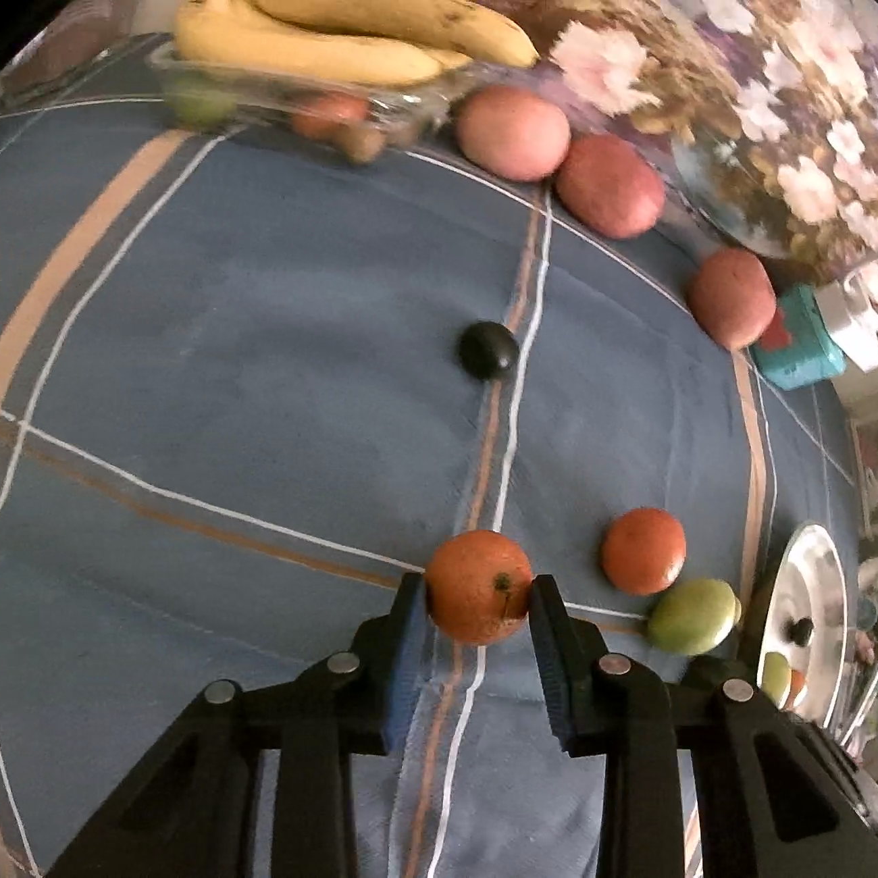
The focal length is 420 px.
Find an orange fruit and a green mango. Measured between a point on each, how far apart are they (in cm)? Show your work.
Orange fruit: pixel (479, 577), depth ≈ 11.8 cm
Green mango: pixel (696, 614), depth ≈ 17.0 cm
Offset in the image plane ≈ 11.1 cm
Depth offset = 17.0 - 11.8 = 5.2 cm
Total distance = √(offset in the image plane² + depth offset²) = √(11.1² + 5.2²) = 12.3 cm
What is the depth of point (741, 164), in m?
0.209
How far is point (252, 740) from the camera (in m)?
0.063
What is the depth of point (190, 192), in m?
0.130
